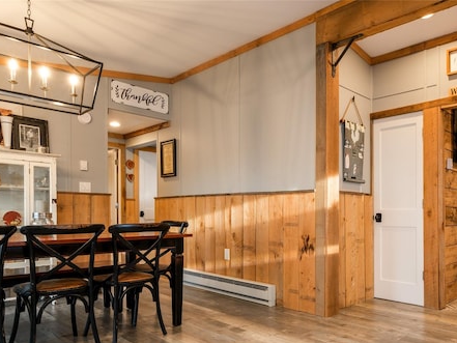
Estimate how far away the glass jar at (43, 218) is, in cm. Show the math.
Endpoints: (31, 222), (54, 222)
Actual size ≈ 20.0 cm
Size in pixels = 54 − 31 = 23 px
Focal length ≈ 370 px
Depth = focal length × actual size ÷ size in pixels = 370 × 20.0 ÷ 23 = 321.7 cm
